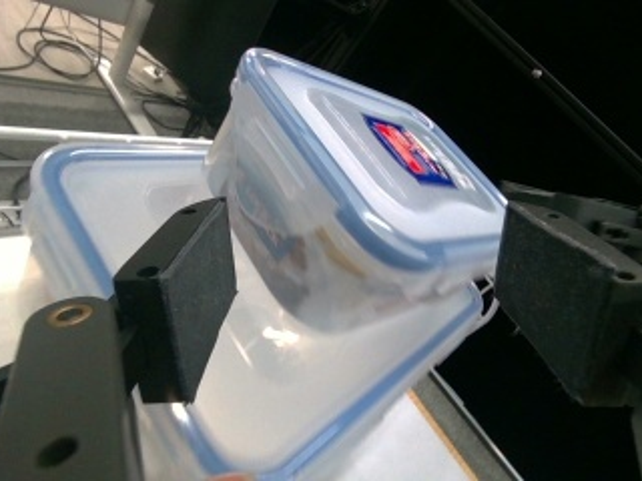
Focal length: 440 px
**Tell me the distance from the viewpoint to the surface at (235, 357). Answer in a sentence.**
The surface at (235, 357) appears at a camera distance of 0.126 m.

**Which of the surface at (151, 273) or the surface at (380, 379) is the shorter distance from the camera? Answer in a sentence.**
In this photo, of the surface at (151, 273) and the surface at (380, 379), the one closer to the camera is the surface at (151, 273).

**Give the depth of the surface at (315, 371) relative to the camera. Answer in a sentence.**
The distance between the lens and the surface at (315, 371) is 0.138 m.

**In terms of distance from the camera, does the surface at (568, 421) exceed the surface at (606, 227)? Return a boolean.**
true

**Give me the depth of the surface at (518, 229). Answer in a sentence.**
In camera coordinates, the surface at (518, 229) has a depth of 0.099 m.

